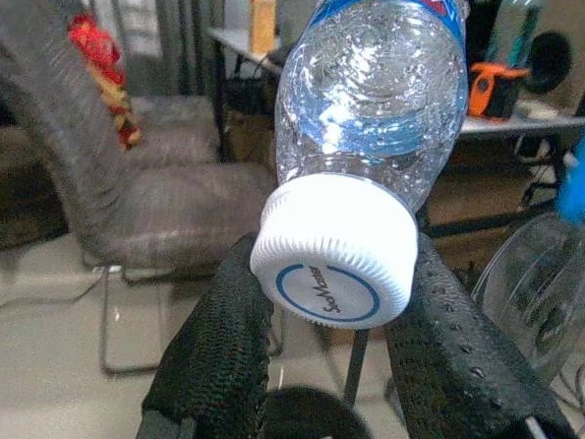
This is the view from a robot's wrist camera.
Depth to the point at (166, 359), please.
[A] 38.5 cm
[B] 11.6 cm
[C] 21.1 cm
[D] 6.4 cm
[D]
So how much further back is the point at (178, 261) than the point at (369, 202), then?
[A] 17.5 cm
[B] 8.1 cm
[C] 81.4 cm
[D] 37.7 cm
[C]
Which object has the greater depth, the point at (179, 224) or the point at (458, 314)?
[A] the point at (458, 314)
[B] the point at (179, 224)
[B]
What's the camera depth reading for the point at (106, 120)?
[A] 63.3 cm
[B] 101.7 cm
[B]
